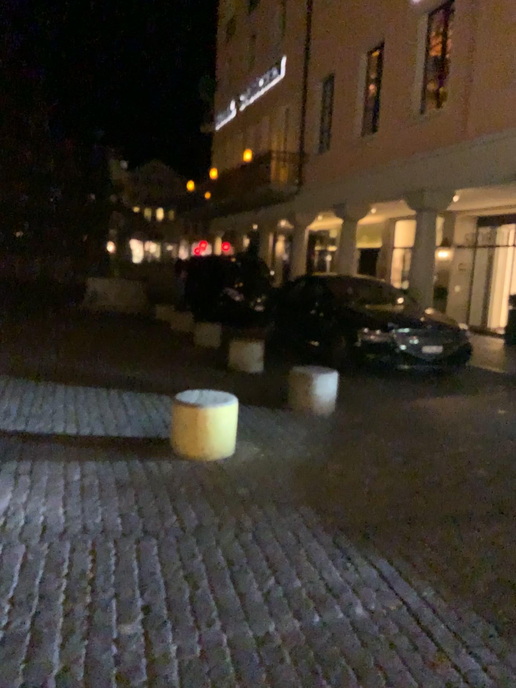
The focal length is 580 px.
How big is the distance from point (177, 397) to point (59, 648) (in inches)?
92.2

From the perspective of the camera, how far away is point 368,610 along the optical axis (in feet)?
8.13

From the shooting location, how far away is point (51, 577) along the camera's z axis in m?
2.58

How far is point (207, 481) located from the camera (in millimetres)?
3877

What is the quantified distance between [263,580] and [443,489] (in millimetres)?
1815

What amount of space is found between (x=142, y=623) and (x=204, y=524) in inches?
37.7

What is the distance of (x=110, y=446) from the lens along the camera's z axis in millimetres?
4391

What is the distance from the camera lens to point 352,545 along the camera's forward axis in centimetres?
309

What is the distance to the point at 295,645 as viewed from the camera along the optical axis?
87.0 inches

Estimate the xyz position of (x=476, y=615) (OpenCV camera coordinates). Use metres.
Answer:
(0.94, 1.20, 2.50)

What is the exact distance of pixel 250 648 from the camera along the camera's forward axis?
2.18 m

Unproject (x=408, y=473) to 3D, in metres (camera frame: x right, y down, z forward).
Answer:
(1.11, 1.00, 4.25)

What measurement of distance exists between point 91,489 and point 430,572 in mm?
2037

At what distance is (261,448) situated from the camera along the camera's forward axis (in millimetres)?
4578

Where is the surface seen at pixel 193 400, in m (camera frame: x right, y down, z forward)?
(-0.47, 0.48, 4.31)

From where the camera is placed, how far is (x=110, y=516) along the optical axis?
10.6ft
